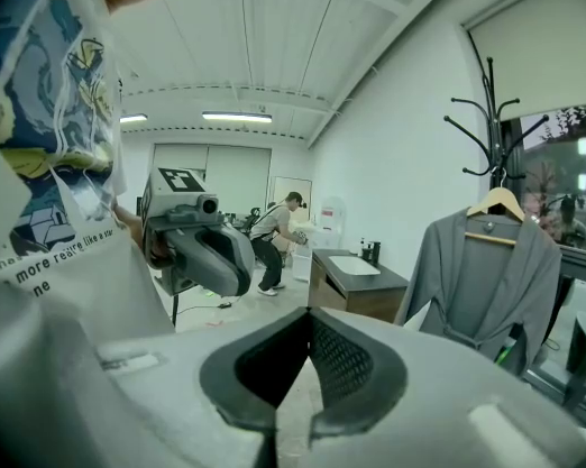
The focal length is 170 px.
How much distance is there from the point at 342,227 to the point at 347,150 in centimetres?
102.5

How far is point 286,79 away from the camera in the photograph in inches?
72.24

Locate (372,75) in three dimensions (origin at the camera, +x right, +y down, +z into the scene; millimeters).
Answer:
(857, -1780, 1318)

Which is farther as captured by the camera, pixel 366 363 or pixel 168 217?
pixel 168 217

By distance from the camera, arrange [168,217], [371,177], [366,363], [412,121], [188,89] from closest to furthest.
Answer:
[366,363], [168,217], [412,121], [371,177], [188,89]

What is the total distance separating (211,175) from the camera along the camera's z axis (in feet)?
12.37

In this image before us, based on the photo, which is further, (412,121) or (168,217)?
(412,121)

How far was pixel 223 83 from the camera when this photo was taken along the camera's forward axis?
195.5cm

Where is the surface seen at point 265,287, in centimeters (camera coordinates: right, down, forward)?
(-34.9, 67.7, 210.2)

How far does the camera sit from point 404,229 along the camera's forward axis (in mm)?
1064

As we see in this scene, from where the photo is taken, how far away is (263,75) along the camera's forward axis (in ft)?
5.85

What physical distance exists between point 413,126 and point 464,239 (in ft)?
3.39

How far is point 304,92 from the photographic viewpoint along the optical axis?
83.45 inches

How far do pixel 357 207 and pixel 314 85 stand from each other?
1889mm

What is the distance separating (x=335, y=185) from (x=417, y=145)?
151.8 cm

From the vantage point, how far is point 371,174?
1499mm

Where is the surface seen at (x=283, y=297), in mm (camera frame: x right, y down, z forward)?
(-124, 786, 2042)

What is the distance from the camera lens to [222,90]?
2.08 meters

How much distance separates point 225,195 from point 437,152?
13.127 feet

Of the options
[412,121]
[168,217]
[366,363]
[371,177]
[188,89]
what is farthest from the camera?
[188,89]

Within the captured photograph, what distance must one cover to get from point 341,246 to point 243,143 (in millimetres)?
3334

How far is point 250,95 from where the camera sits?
2165mm

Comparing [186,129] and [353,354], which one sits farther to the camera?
[186,129]
